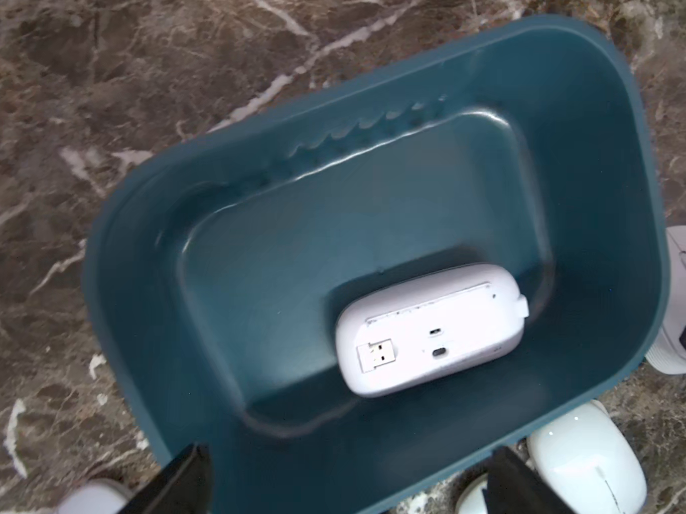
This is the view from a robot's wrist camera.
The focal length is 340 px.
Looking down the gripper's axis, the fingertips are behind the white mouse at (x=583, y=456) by 0.08 meters.
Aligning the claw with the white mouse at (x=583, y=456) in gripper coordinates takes 0.16 meters to the right and 0.11 meters down.
